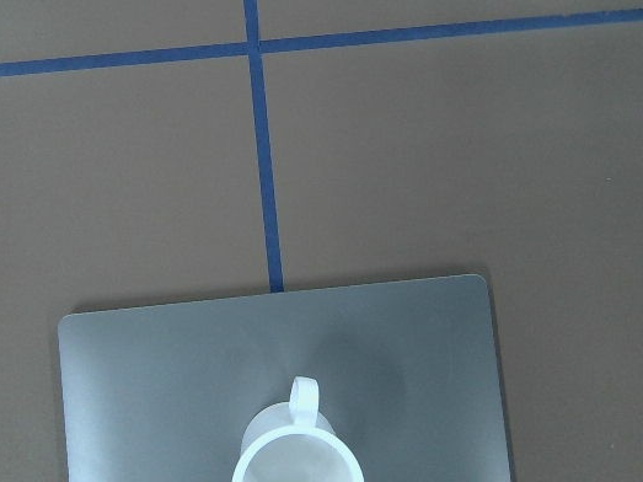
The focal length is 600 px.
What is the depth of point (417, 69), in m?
0.427
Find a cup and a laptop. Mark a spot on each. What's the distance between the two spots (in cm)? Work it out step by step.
Cup: pixel (296, 450), depth ≈ 35.5 cm
Laptop: pixel (151, 383), depth ≈ 40.0 cm
Gap across the image ≈ 10.0 cm
Depth gap = 40.0 - 35.5 = 4.5 cm
Straight-line distance = √(gap across the image² + depth gap²) = √(10.0² + 4.5²) = 11.0 cm
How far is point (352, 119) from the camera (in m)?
0.423
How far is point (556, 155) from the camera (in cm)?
42.4
